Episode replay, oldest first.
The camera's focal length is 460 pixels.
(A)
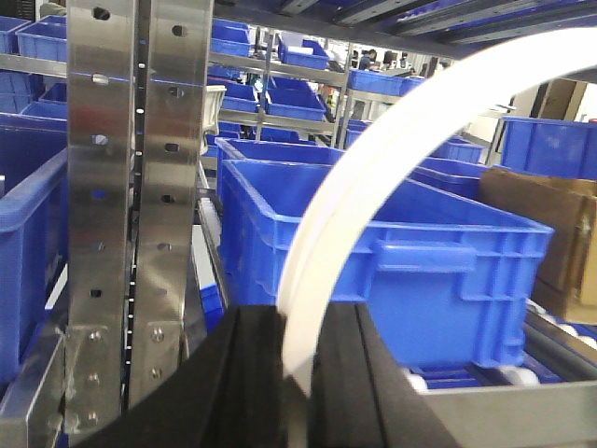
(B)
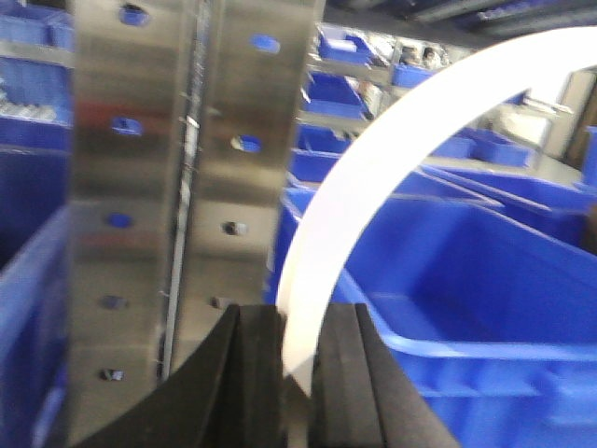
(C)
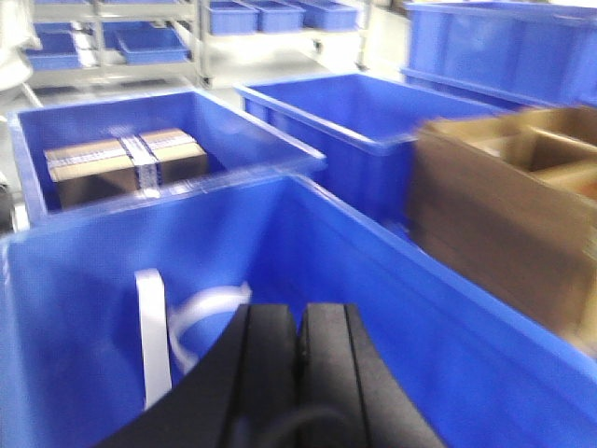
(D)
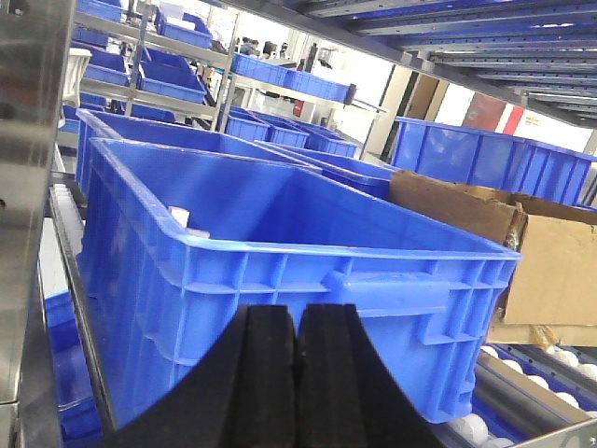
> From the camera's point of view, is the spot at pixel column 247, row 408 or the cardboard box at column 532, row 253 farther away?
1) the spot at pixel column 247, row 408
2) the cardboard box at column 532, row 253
2)
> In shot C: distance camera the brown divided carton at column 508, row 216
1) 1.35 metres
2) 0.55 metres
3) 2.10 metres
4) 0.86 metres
2)
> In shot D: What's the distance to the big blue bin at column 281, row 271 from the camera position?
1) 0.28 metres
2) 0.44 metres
1)
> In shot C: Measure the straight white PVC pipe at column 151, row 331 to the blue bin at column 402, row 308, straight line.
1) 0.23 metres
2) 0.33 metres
1)
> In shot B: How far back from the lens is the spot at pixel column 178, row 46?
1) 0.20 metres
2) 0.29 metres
1)
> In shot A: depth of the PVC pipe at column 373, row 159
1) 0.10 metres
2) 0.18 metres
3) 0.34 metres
1)
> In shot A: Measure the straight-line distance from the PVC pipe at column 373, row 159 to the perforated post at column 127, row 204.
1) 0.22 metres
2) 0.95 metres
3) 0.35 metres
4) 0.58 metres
3)
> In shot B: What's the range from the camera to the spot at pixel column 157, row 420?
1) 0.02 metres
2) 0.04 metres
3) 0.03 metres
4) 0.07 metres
4)
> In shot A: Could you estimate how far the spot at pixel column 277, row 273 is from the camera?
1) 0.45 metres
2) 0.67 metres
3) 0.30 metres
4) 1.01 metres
1)
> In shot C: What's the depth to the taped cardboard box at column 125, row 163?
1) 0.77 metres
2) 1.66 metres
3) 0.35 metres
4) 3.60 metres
1)
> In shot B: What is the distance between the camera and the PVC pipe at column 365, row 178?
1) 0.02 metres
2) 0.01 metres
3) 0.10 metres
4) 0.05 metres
3)
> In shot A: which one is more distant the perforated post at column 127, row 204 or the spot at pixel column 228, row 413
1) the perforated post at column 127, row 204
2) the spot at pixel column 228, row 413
1)
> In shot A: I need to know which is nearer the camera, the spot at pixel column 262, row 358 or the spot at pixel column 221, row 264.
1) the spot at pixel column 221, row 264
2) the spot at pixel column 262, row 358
2)
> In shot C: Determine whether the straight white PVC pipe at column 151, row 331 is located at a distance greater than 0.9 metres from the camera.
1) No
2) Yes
1)
